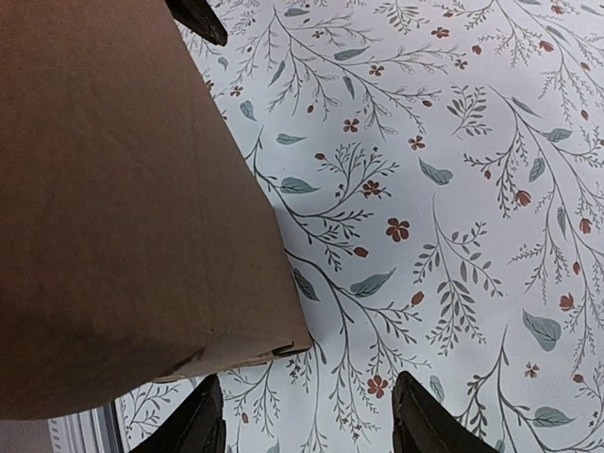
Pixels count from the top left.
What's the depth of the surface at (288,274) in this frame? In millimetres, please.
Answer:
213 millimetres
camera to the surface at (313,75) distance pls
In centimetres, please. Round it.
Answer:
28 centimetres
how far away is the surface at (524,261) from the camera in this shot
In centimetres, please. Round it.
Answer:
17 centimetres
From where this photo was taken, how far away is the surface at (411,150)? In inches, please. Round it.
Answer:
9 inches
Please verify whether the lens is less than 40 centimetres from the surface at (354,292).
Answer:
yes
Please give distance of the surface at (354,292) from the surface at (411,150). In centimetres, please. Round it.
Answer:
11 centimetres
